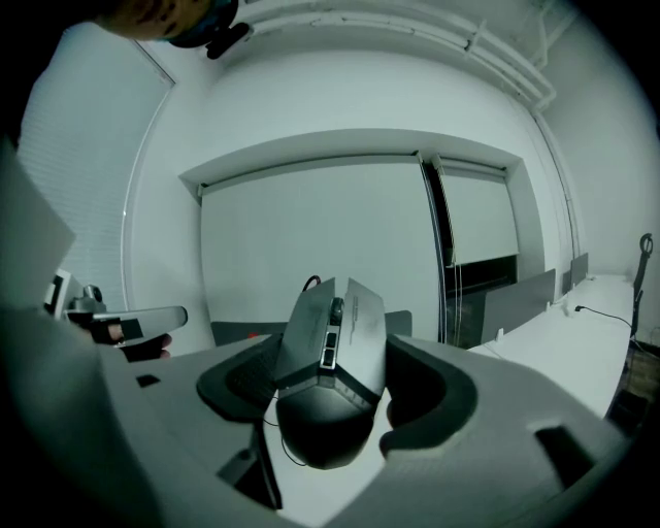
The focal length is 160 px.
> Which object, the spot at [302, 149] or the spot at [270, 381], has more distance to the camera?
The spot at [302, 149].
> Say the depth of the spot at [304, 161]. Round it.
Approximately 28 inches.
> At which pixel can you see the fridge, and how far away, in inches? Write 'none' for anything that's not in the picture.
none
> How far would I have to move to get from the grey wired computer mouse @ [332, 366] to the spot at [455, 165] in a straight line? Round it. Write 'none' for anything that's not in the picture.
Approximately 44 inches.
